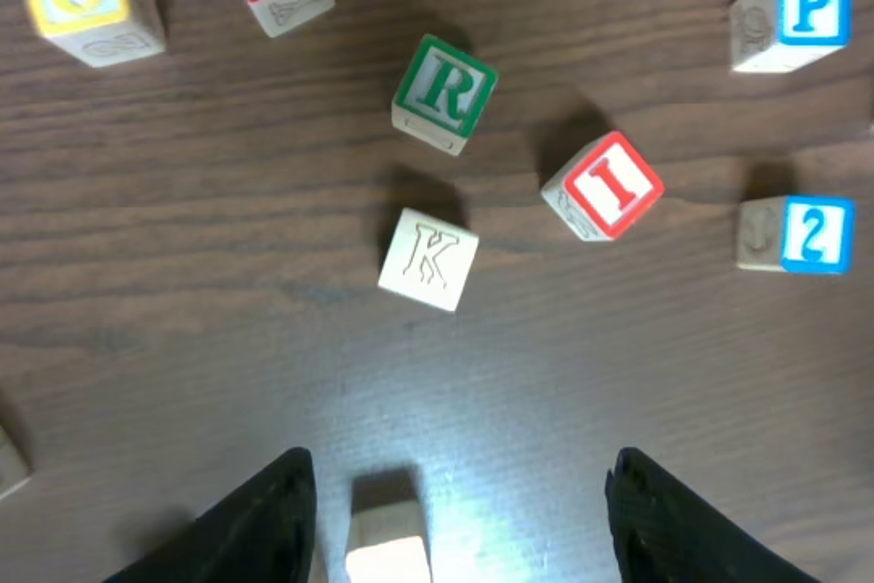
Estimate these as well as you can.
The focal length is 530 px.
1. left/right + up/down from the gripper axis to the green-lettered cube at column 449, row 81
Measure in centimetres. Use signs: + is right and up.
(-0.3, 5.7)
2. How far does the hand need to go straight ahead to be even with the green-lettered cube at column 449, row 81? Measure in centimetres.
13.0
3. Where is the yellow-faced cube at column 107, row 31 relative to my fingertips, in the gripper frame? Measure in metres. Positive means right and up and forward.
(-0.118, 0.074, 0.125)
